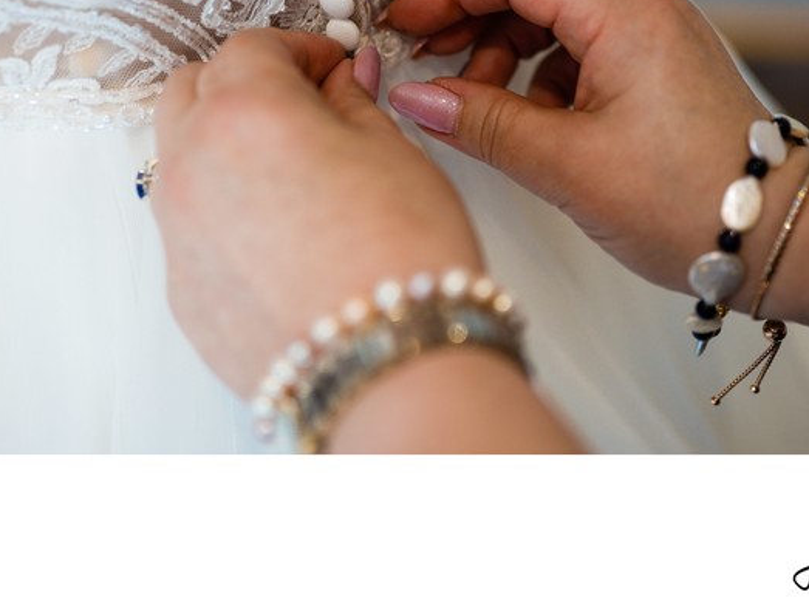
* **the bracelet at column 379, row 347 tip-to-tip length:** 2.5 inches
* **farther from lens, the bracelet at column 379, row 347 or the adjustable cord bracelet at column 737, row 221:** The adjustable cord bracelet
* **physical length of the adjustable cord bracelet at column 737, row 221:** 3.3 inches
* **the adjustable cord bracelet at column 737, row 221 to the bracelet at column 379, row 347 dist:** 5.0 inches
